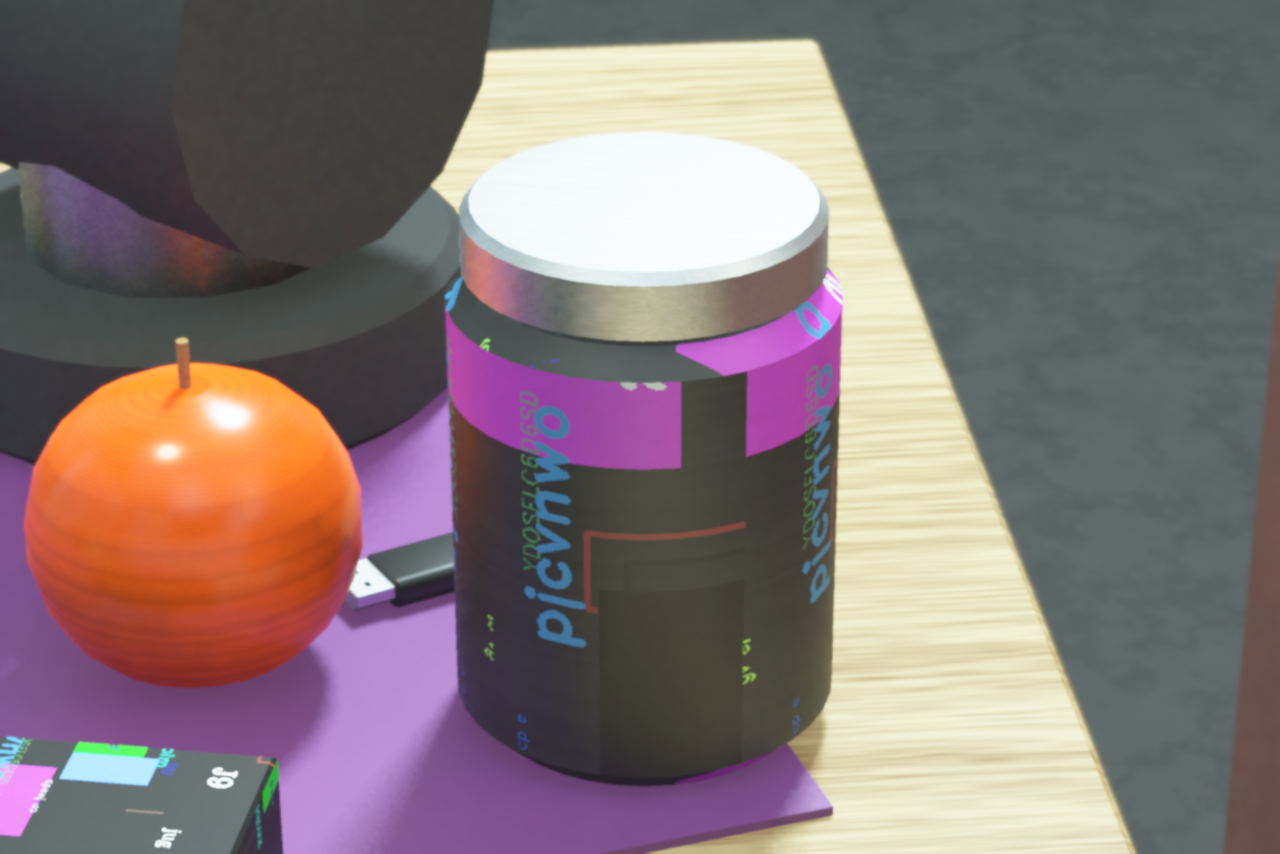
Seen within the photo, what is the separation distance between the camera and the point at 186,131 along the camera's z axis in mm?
720

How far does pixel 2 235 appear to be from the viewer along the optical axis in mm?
808

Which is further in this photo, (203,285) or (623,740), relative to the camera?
(203,285)

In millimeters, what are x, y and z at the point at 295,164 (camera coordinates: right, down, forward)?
(-77, -59, 750)

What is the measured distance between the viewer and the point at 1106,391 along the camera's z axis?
267.4cm

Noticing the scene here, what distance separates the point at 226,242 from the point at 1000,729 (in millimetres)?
206

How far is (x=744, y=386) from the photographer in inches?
24.18

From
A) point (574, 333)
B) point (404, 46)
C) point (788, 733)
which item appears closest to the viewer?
point (574, 333)

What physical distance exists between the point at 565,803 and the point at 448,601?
0.08m

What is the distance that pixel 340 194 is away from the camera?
2.509 feet

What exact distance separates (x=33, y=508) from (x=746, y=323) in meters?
0.16

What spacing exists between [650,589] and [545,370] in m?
0.05

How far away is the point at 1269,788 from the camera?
3.715 feet

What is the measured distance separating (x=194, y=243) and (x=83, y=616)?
0.438 feet

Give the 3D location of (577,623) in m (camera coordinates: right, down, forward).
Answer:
(-0.012, 0.037, 0.634)

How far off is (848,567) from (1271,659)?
1.386 feet

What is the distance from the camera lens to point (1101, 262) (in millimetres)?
2897

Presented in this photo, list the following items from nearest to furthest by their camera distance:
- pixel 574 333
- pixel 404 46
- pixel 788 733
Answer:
pixel 574 333, pixel 788 733, pixel 404 46

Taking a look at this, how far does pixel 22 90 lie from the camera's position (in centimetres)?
75.0

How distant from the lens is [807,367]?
0.62 m

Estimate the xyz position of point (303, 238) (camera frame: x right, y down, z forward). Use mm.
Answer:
(-77, -43, 760)

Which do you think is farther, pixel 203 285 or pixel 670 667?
pixel 203 285

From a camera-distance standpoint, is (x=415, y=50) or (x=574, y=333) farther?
(x=415, y=50)
